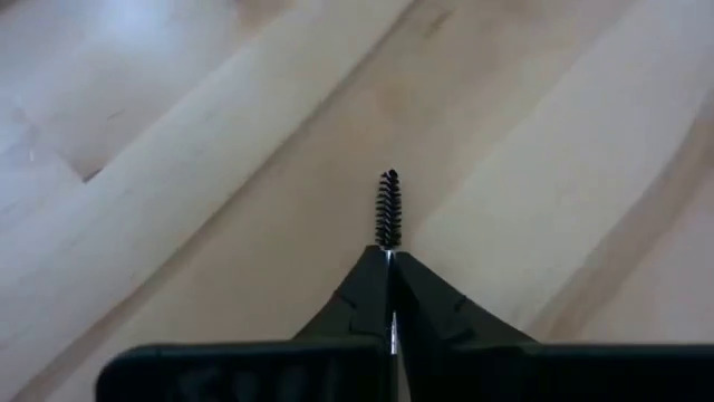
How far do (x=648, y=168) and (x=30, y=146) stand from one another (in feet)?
0.583

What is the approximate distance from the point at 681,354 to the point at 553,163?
7.3cm

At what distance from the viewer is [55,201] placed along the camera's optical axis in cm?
10.2

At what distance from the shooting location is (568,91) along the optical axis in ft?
0.340

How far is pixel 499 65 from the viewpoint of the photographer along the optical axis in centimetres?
10.5

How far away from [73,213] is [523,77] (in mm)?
135

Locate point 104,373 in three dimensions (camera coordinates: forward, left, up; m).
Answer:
(0.036, 0.026, -0.017)

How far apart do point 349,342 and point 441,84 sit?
87 mm

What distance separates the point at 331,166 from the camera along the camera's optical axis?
10.2 cm

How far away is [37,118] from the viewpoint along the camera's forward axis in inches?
4.15

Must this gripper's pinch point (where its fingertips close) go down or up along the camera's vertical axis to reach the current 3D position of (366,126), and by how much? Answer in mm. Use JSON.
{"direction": "up", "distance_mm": 41}

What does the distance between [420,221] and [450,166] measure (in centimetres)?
1.8

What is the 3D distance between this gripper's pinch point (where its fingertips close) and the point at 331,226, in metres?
0.024

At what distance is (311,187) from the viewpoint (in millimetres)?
102

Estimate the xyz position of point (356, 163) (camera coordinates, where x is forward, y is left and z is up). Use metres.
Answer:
(0.102, 0.001, 0.011)

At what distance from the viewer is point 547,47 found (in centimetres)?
10.5

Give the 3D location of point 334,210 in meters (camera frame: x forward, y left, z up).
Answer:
(0.101, 0.007, -0.002)

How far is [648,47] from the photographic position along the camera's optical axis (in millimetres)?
105

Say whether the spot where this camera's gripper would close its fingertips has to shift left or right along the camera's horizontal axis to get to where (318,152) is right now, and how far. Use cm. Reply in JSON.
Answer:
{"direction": "left", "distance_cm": 2.2}

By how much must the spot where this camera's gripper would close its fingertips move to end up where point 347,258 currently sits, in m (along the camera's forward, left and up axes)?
(-0.010, 0.014, 0.004)

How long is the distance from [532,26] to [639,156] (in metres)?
0.049

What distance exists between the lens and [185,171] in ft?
0.337
